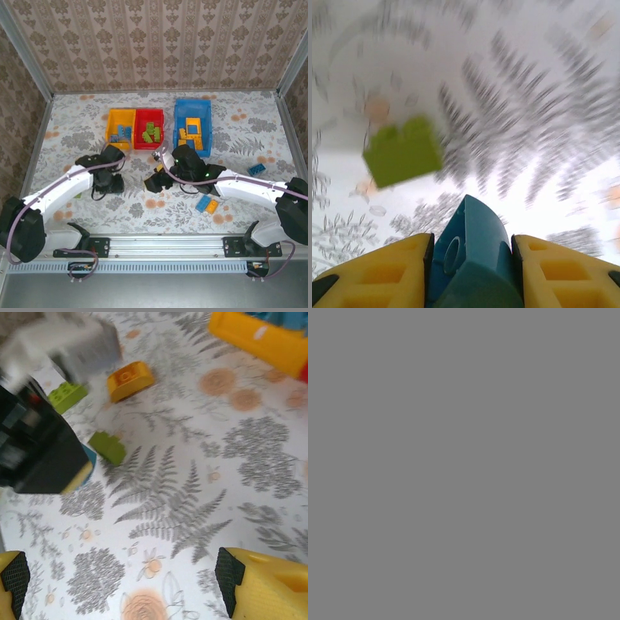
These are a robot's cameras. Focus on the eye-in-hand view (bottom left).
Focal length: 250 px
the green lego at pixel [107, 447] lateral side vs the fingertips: Left
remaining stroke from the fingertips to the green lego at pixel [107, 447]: 0.180 m
